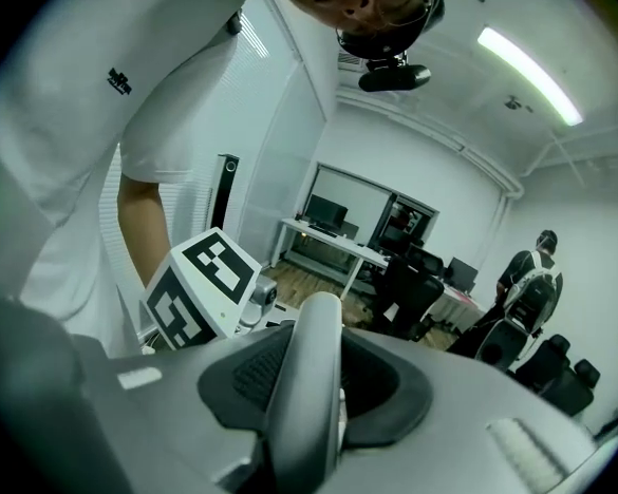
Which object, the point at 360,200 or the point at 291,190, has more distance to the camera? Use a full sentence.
Comparing how far the point at 360,200 and the point at 291,190 are from the camera, the farther is the point at 360,200.
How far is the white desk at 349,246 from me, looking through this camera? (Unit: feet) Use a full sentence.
Seen from the camera, the white desk at 349,246 lies at a depth of 6.9 feet.
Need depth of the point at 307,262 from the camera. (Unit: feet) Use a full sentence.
The point at 307,262 has a depth from the camera of 9.8 feet.
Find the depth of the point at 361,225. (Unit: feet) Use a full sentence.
In camera coordinates, the point at 361,225 has a depth of 8.7 feet.
